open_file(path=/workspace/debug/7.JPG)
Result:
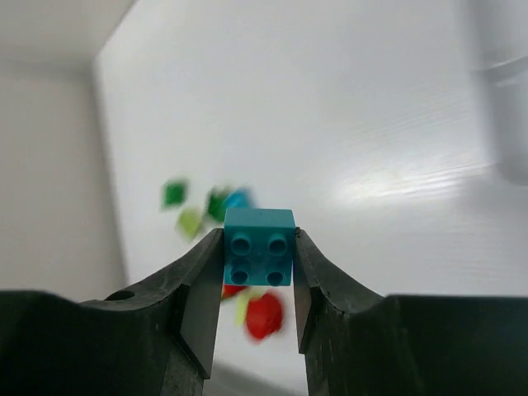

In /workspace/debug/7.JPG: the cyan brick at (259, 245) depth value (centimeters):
14
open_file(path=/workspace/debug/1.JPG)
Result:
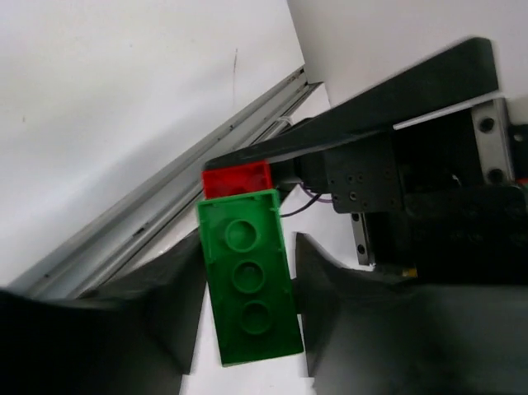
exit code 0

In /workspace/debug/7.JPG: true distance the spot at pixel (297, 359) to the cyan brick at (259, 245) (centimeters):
34
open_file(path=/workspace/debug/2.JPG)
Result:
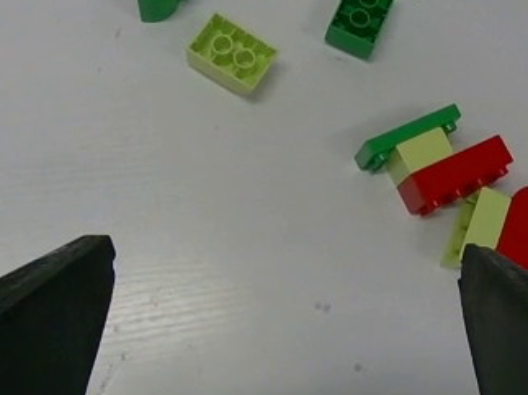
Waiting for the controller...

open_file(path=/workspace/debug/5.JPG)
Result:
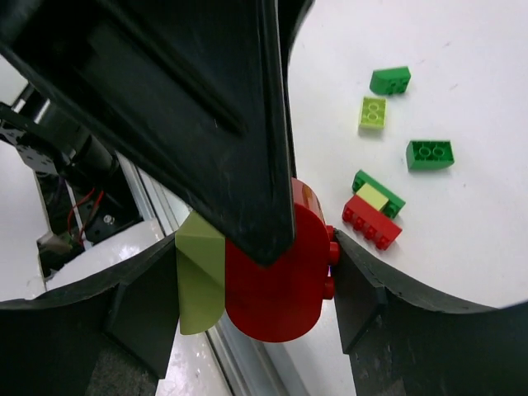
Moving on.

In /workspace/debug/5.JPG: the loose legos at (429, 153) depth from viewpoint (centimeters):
39
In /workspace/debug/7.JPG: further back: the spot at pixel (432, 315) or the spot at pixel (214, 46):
spot at pixel (214, 46)
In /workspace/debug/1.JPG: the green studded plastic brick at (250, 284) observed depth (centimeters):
12
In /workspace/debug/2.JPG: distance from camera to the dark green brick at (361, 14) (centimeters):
40
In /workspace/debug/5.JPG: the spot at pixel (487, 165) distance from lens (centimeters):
40
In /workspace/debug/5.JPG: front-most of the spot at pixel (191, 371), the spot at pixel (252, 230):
spot at pixel (252, 230)
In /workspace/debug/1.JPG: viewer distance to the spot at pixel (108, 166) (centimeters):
34
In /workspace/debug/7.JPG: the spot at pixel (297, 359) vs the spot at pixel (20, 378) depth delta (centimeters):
38
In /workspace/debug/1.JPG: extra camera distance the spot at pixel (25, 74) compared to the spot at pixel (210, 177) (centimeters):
13
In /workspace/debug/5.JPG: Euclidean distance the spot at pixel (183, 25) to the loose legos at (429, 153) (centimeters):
38
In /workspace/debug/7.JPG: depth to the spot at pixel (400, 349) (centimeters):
3
